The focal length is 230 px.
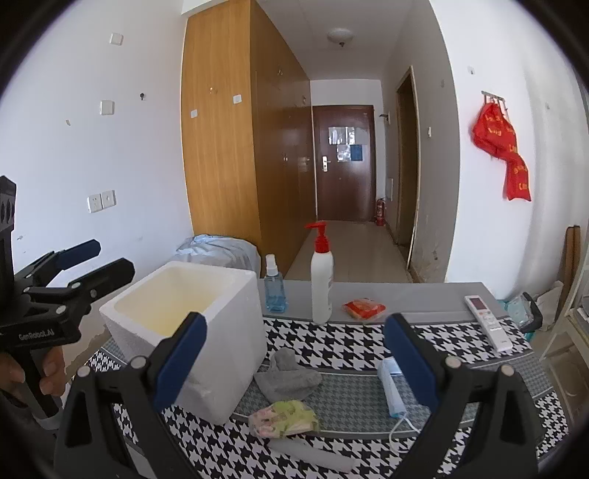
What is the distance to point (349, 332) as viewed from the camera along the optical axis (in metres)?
0.404

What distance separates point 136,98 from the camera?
878 mm

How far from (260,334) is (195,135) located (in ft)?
5.084

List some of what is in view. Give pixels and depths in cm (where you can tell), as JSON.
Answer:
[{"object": "grey sock", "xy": [287, 375], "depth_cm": 30.4}, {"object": "orange packet", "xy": [365, 307], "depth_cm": 43.4}, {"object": "white foam box", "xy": [206, 331]}, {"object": "blue spray bottle", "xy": [274, 285], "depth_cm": 46.2}, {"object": "green-pink tissue pack", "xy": [283, 419], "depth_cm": 22.1}, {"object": "white remote", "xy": [488, 320]}]

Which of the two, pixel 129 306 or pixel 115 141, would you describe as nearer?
pixel 129 306

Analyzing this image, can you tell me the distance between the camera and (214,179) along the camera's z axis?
1.459m

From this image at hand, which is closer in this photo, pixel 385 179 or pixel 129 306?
pixel 129 306

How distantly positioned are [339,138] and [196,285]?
12.105 feet

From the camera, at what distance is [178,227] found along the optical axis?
148.8 cm

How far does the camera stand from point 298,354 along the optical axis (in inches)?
14.29

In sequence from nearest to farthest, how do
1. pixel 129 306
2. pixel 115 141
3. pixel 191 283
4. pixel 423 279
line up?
pixel 129 306 < pixel 191 283 < pixel 115 141 < pixel 423 279

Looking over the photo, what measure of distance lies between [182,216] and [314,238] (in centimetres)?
194.3

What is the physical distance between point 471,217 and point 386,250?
158.0cm

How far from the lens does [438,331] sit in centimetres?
36.3

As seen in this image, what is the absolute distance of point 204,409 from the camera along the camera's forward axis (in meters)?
0.207

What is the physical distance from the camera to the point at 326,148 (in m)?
3.482

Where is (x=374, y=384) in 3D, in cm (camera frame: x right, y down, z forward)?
(12.2, 20.4, 28.6)

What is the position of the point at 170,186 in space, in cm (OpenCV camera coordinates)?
(-86.5, -44.5, 135.3)
